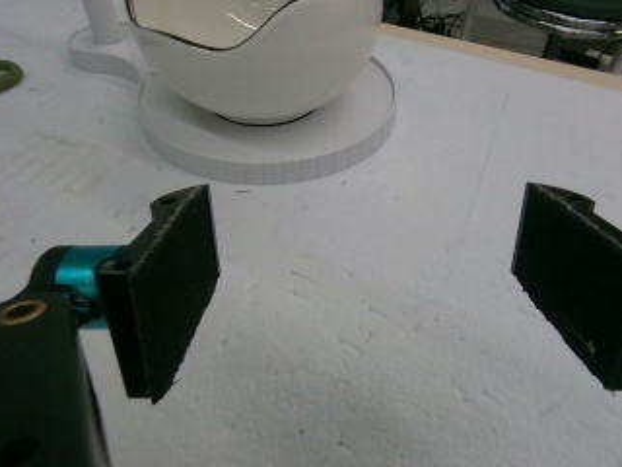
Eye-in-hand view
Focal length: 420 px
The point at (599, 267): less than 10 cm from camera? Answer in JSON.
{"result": true}
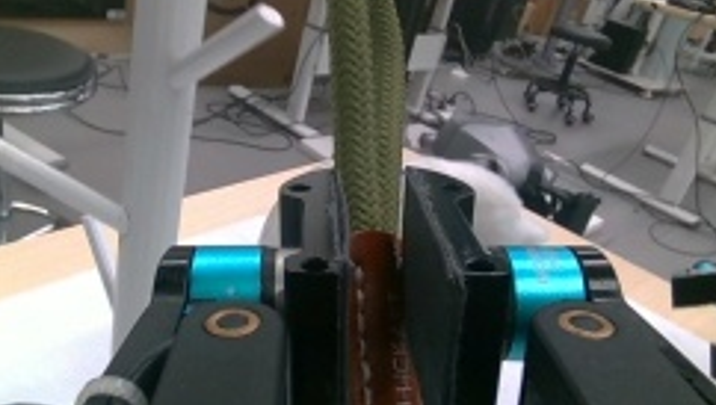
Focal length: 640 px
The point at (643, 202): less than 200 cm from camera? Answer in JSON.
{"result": false}
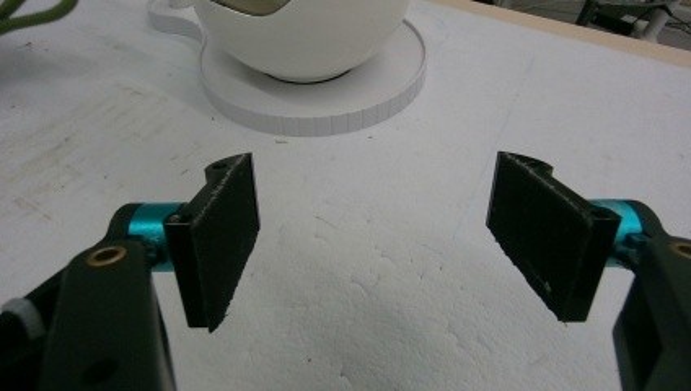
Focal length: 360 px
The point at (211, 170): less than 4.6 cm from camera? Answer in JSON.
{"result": false}
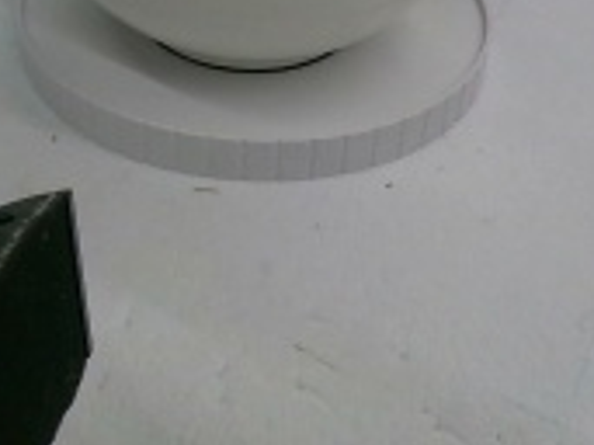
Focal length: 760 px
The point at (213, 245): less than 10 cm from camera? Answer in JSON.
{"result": false}
